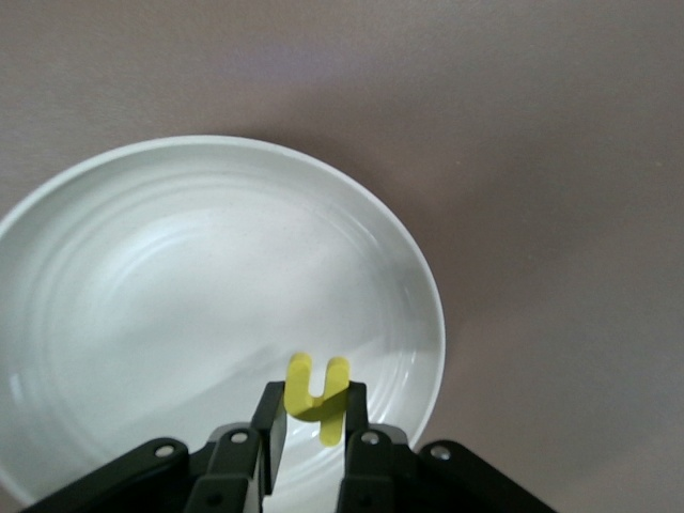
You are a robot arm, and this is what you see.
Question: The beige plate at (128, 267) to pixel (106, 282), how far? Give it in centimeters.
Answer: 1.1

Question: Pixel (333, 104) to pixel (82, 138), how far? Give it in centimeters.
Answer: 10.2

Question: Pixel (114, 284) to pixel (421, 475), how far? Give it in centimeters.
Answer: 14.3

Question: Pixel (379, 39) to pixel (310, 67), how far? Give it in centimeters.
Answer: 3.2

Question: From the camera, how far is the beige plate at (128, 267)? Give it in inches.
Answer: 6.9

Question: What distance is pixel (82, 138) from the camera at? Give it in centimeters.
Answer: 16.3

